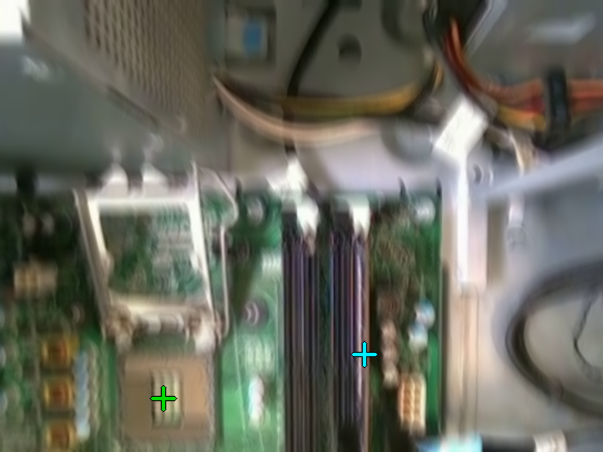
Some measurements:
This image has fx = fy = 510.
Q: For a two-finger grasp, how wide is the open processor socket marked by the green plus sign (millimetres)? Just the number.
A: 39
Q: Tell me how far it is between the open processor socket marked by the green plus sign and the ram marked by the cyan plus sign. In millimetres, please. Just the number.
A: 91
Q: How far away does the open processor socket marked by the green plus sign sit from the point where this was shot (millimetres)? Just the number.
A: 218
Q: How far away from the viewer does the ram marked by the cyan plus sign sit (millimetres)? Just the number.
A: 195
